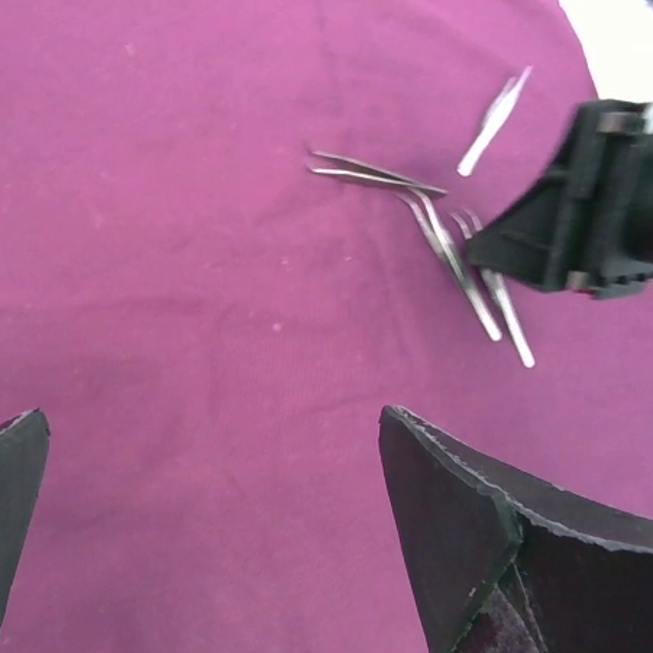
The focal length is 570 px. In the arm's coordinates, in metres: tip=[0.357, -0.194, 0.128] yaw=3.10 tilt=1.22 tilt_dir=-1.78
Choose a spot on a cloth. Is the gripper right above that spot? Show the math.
Cloth: at (51, 203)
Where the gripper would land: (115, 462)
Offset right in the image ≈ -0.040 m
Offset up in the image ≈ 0.116 m
Image right, in the arm's axes = (cos(yaw), sin(yaw)) = (cos(3.10), sin(3.10)) = (-0.999, 0.042)
Image up, in the arm's axes = (-sin(yaw), cos(yaw)) = (-0.042, -0.999)
Move = offset right × image right + offset up × image up = -0.040 × (-0.999, 0.042) + 0.116 × (-0.042, -0.999) = (0.035, -0.118) m
New position = tip + move = (0.357, -0.194) + (0.035, -0.118) = (0.392, -0.312) m
Length of the move = √(0.035² + (-0.118)²) = 0.123 m
Lined up (within 0.02 m)? 0.123 ≥ 0.02, so no
